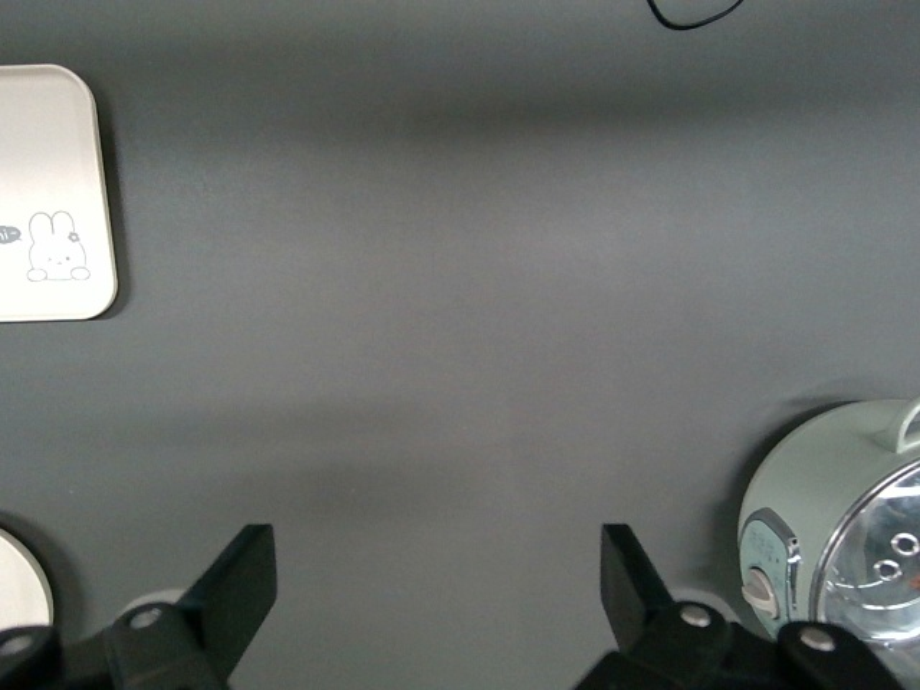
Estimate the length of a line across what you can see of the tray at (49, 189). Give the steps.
Actual size ≈ 22.6 cm
Edge pixels: (58, 66), (58, 319)
Size in pixels = 319 − 66 = 253 px
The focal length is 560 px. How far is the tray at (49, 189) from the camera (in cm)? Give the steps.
Distance = focal length × actual size ÷ size in pixels = 560 × 22.6 ÷ 253 = 50.0 cm
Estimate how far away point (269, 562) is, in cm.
16.3
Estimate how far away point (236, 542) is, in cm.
14.0
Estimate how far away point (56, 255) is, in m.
0.514
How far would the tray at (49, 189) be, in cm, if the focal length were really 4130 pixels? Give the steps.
Distance = focal length × actual size ÷ size in pixels = 4130 × 22.6 ÷ 253 = 368.9 cm
